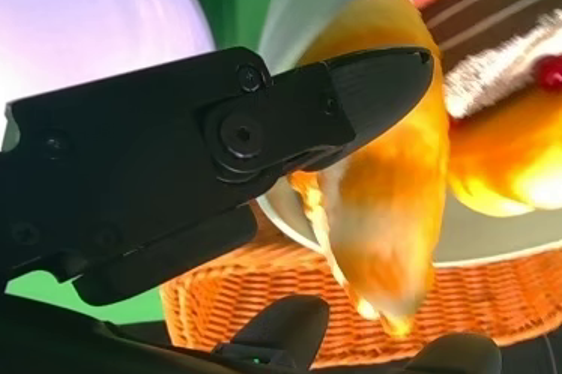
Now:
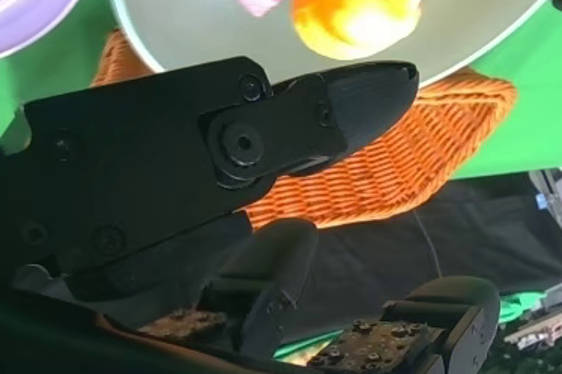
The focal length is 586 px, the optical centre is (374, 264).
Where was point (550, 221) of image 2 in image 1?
out of view
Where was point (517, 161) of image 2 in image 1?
out of view
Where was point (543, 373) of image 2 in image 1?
out of view
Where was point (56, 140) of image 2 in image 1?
on the gripper
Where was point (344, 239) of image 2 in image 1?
hidden
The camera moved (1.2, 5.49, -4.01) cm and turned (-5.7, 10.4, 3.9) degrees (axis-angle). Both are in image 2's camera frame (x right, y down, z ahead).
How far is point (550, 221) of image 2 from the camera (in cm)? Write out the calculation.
In image 1: out of view, so can't triangulate
Depth by eye ≈ 121.3 cm
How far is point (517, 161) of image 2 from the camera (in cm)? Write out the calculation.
In image 1: out of view, so can't triangulate
Depth by eye ≈ 75.3 cm
